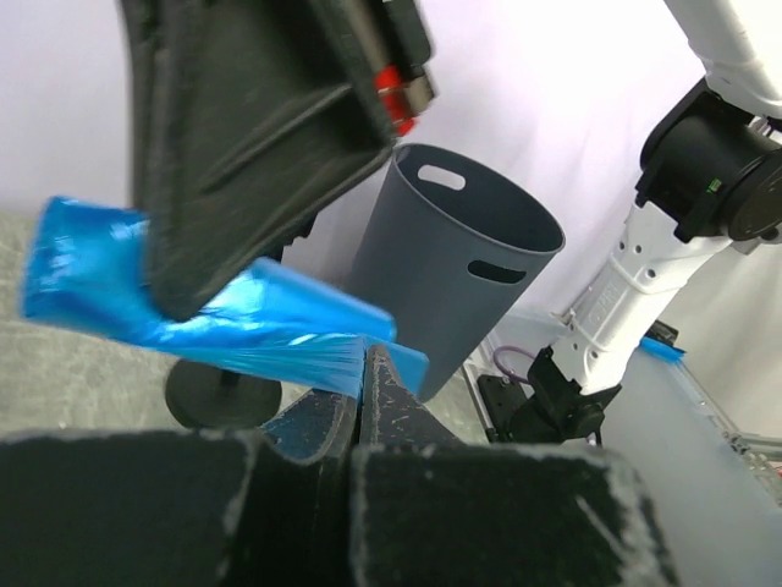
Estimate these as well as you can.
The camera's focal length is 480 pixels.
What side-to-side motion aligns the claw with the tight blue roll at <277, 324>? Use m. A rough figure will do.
Probably 0.03 metres left.

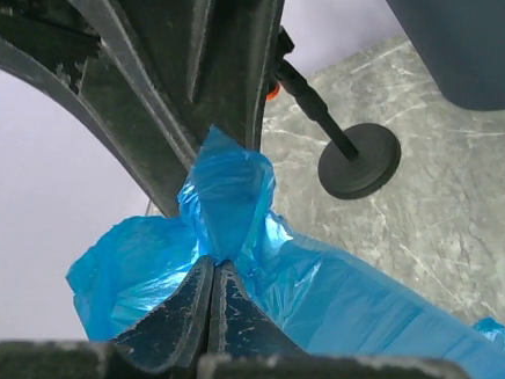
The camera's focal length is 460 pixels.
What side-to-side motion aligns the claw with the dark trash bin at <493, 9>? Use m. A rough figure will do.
Probably 0.23 metres right.

